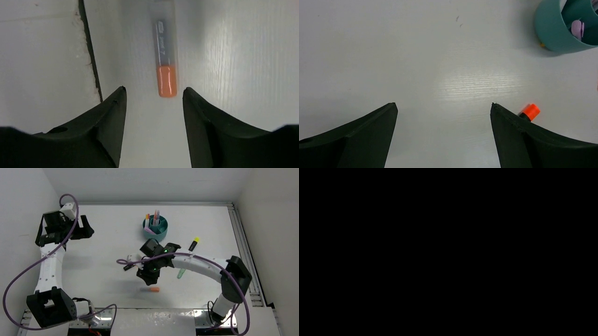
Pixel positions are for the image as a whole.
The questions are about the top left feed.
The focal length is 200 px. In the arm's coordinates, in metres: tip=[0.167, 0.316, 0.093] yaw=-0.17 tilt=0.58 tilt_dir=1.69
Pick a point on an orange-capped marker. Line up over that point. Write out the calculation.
Orange-capped marker: pixel (164, 57)
Spot straight below the gripper: (171, 54)
Offset right in the picture ~ -0.010 m
Offset up in the picture ~ -0.004 m
Picture right, in the arm's axes = (cos(yaw), sin(yaw)) = (cos(-0.17), sin(-0.17)) = (0.986, -0.169)
Picture up, in the arm's axes = (-sin(yaw), cos(yaw)) = (0.169, 0.986)
Move = offset right * picture right + offset up * picture up = -0.010 * (0.986, -0.169) + (-0.004) * (0.169, 0.986) = (-0.011, -0.002) m
New position = tip + move = (0.167, 0.316) + (-0.011, -0.002) = (0.156, 0.314) m
Distance to move = sqrt((-0.011)**2 + (-0.002)**2) = 0.011 m
Lined up already (within 0.02 m)? 0.011 < 0.02, so yes
